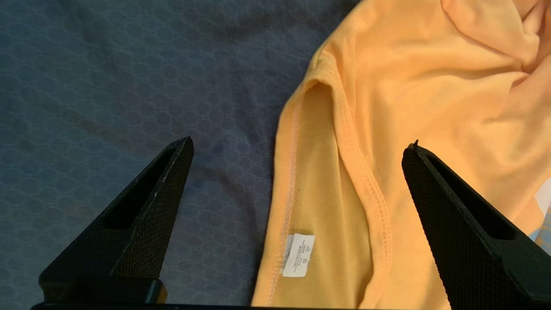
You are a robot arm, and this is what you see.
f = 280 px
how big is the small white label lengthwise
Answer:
Around 23 mm long.
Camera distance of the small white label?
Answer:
The depth is 145 mm.
